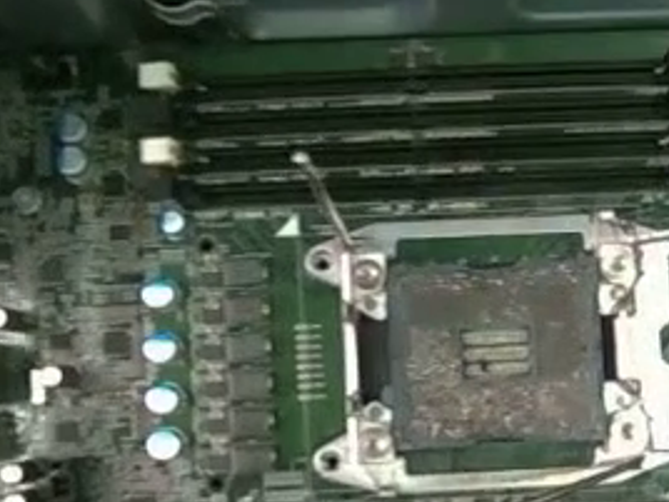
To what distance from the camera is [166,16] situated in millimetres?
272

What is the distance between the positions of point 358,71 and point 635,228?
89 mm

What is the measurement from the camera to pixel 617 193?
0.913 ft

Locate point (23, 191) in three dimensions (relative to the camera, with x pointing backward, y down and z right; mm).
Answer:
(-287, -16, -86)

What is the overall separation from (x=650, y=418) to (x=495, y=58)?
11.0 centimetres

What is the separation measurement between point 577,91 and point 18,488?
19.0cm

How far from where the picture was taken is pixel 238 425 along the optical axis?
27.3cm

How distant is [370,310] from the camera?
0.276 m

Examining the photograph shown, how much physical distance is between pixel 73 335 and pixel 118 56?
80 millimetres

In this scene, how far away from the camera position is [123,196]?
28.6 centimetres

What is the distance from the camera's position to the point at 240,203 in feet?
0.927

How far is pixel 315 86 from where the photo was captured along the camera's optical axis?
0.285 meters

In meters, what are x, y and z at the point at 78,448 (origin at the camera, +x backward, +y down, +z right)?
(-0.278, 0.055, -0.071)

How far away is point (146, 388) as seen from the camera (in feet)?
0.913

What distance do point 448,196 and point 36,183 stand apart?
0.379 feet

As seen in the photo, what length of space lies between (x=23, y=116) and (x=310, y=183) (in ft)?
0.274

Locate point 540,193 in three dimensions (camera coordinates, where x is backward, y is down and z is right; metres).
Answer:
(-0.278, -0.016, 0.058)

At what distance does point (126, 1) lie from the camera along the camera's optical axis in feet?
0.868
